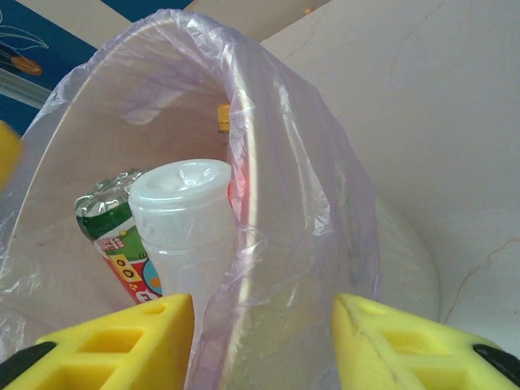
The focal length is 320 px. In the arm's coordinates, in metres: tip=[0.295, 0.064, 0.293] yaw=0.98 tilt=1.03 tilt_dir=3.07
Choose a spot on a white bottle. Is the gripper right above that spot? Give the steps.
White bottle: at (179, 205)
Where the gripper would land: (263, 309)
Gap right in the picture ≈ -0.047 m
Gap up in the picture ≈ 0.043 m
Picture right, in the arm's axes = (cos(yaw), sin(yaw)) = (cos(0.98), sin(0.98)) = (0.557, 0.830)
Picture up, in the arm's axes = (-sin(yaw), cos(yaw)) = (-0.830, 0.557)
Move = gap right · picture right + gap up · picture up = -0.047 · (0.557, 0.830) + 0.043 · (-0.830, 0.557) = (-0.062, -0.015) m
New position = tip + move = (0.295, 0.064) + (-0.062, -0.015) = (0.233, 0.049) m
Length of the move = √((-0.062)² + (-0.015)²) = 0.064 m
Lined up (within 0.02 m)? 0.064 ≥ 0.02, so no
